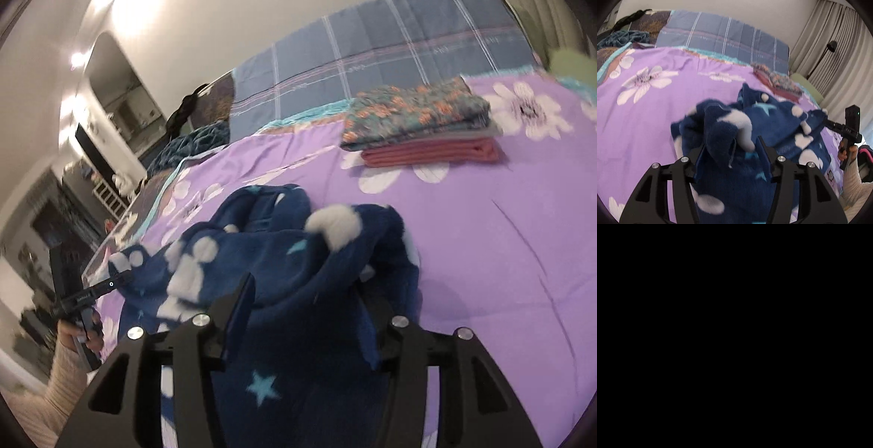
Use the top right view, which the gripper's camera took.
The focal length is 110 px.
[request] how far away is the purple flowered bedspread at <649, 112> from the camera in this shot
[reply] Depth: 18.4 centimeters.
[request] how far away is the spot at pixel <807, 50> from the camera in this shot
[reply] Depth: 110.5 centimeters.
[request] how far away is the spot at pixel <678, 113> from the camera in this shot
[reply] Depth: 21.5 centimeters.
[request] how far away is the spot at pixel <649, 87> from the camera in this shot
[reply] Depth: 23.8 centimeters.
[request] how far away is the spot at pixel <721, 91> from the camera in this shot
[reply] Depth: 32.8 centimeters.
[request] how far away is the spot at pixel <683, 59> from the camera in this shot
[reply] Depth: 50.4 centimeters.
